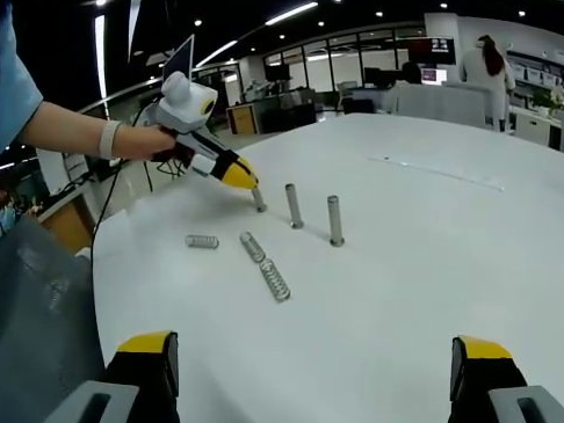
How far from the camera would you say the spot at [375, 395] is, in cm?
12.0 cm
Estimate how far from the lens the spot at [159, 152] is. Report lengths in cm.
31.9 cm
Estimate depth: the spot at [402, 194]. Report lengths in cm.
34.5 cm
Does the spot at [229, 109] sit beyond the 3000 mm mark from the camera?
yes
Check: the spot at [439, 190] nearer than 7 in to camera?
no
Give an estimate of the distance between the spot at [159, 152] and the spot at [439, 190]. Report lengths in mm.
427 mm
